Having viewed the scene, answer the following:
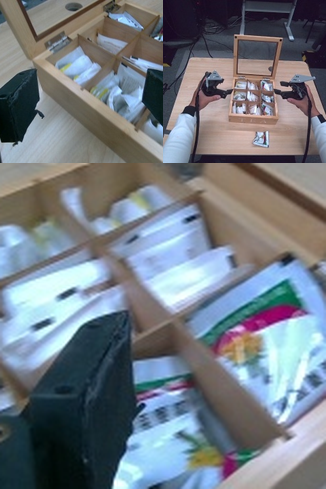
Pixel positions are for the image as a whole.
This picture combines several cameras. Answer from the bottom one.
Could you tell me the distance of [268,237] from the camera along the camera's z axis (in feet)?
0.755

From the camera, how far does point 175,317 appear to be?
0.197 meters

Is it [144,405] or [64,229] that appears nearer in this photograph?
[144,405]

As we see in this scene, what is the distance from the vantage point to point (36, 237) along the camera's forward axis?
0.903 ft

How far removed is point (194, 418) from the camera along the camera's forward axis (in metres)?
0.196

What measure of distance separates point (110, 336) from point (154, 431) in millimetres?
105

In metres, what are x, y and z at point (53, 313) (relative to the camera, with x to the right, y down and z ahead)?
(-0.051, -0.006, 0.222)

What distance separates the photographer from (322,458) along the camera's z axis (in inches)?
6.92

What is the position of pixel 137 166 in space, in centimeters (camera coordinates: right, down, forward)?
(-1.6, -10.7, 30.5)

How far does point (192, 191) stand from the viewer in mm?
263

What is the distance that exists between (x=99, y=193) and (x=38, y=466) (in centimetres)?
25.8

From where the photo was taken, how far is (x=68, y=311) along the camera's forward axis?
224 millimetres

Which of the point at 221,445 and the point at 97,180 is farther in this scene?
the point at 97,180

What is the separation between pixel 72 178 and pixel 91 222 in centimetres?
3.1

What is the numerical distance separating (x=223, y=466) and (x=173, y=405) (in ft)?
0.142

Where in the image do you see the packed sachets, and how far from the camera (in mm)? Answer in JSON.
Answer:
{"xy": [272, 336], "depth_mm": 209}

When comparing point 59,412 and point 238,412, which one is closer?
point 59,412

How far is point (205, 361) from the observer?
0.190 m
